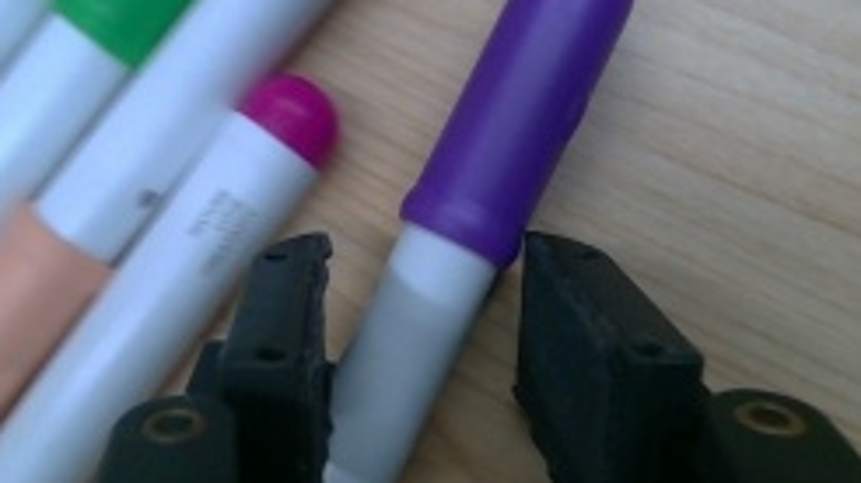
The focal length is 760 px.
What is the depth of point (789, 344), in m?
0.110
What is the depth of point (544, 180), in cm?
10.5
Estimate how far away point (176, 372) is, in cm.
10.3
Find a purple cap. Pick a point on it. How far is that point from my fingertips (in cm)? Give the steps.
Where the fingertips would meet: at (419, 286), depth ≈ 11.2 cm
Purple cap: at (526, 92), depth ≈ 10.1 cm
Forward = object depth − fingertip depth = 10.1 − 11.2 = -1.1 cm
Right of the fingertips ≈ 1.3 cm
Down from the fingertips ≈ -2.6 cm
Distance = √(forward² + right² + down²) = √((-1.1)² + 1.3² + (-2.6)²) = 3.1 cm
